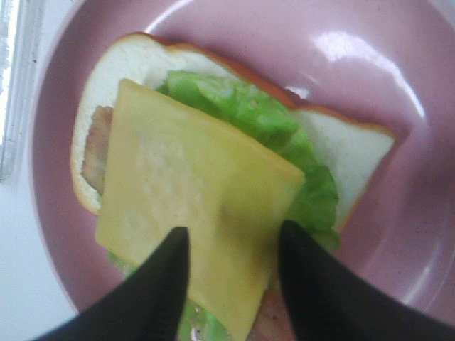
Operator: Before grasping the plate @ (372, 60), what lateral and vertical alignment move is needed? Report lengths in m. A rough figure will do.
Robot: 0.06 m right and 0.06 m up should do it.
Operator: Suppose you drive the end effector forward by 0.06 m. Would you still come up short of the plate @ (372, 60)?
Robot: no
